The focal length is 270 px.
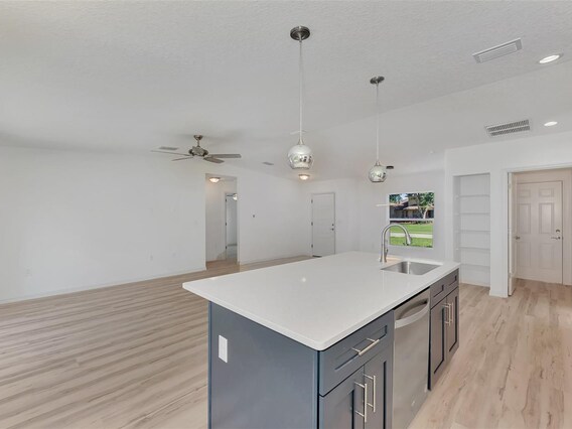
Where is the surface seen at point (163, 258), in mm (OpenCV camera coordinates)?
(-2585, 932, 5906)

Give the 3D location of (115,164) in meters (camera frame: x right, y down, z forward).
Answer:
(-3.22, -0.95, 5.31)

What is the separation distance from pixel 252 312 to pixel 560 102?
158 inches

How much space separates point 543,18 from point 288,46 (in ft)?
5.63

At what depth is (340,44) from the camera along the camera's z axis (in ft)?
6.62

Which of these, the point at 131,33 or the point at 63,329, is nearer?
the point at 131,33

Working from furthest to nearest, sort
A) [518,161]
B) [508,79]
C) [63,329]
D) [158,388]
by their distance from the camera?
[518,161]
[63,329]
[508,79]
[158,388]

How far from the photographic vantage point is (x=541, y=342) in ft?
8.88

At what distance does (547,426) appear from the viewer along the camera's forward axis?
168 cm

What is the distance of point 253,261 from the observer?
7495mm

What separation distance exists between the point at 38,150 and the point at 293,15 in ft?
16.4

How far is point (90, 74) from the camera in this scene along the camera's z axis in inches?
96.1

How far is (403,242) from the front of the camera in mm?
7151

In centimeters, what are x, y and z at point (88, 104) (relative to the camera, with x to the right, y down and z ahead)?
(-216, -121, 308)

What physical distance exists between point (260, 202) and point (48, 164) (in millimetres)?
4433

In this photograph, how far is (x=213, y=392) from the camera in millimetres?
1611

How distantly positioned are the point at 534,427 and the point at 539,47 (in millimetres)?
2732

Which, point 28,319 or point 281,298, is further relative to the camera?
point 28,319

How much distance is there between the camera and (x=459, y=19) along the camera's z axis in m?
1.74

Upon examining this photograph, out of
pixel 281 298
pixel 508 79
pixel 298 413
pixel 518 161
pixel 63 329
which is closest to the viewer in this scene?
pixel 298 413

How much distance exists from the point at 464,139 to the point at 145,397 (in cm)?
521

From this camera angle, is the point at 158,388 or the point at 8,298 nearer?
the point at 158,388

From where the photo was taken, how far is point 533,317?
3.35 meters
